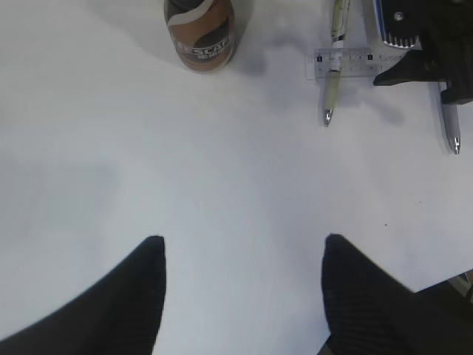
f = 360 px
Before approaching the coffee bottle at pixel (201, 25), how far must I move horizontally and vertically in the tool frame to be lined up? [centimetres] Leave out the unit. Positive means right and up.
(-3.0, 7.3)

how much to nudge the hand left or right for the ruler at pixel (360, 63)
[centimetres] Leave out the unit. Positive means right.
11.9

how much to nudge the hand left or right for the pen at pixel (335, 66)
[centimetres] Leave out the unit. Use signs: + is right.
9.3

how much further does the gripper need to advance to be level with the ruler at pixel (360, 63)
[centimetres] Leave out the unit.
27.8

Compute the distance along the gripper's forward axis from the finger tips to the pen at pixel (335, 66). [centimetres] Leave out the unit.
27.0

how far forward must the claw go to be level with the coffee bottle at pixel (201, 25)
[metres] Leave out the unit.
0.188

